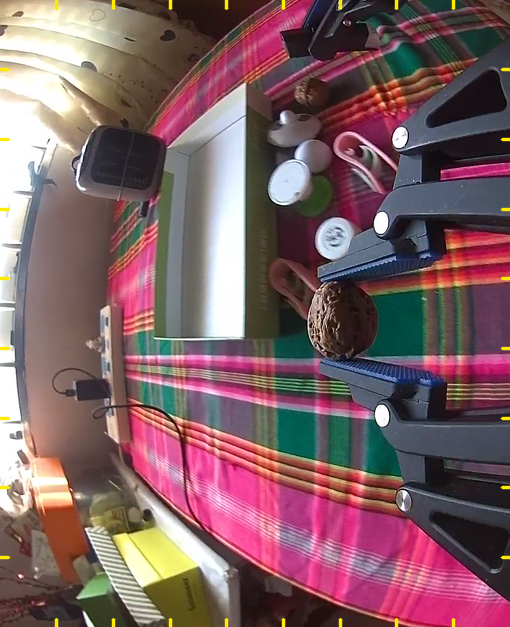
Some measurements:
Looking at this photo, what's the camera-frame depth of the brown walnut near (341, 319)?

4.0 inches

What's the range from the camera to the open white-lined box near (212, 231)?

11.2 inches

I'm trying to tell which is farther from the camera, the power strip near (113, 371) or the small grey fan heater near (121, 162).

The power strip

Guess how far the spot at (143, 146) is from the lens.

14.3 inches

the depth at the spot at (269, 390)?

8.7 inches

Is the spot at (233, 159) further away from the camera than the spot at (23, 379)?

No

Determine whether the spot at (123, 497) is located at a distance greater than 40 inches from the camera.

No

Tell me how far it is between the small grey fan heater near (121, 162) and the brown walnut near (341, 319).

16.0 inches

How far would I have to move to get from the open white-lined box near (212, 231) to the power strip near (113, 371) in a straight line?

12.9 inches

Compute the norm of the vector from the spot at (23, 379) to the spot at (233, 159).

24.9 inches

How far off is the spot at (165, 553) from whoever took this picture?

12.6 inches

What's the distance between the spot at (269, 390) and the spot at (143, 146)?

15.5 inches

